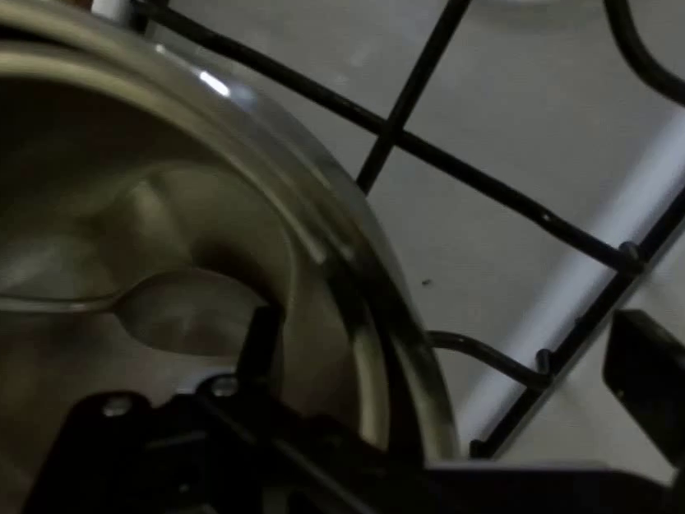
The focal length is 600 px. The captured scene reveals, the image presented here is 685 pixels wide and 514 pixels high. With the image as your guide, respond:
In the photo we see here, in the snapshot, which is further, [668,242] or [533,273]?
[533,273]

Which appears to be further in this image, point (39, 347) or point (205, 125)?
point (39, 347)

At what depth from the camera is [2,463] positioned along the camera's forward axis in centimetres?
20.7

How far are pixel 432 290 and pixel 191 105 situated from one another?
18.1 cm

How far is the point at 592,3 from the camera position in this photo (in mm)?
226

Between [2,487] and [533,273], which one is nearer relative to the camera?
[2,487]

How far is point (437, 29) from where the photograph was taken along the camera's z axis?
21.5 centimetres

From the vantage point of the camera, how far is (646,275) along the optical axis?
24.1 centimetres

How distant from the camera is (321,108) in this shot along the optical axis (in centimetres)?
24.6

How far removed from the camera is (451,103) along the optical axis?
24.8 cm

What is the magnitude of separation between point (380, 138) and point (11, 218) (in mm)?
131

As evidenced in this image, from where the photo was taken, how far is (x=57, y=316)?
215 mm

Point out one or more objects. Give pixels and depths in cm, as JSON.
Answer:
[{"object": "inner bowl", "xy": [3, 182], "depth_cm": 18.6}, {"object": "spoon", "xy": [188, 317], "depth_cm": 22.2}]

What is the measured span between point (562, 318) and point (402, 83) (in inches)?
4.73

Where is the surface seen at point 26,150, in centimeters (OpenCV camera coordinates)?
(-9.5, -3.2, 17.9)

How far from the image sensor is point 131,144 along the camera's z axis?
185 mm

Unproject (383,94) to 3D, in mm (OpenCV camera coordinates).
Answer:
(17, -67, 248)

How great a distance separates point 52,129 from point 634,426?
9.97 inches
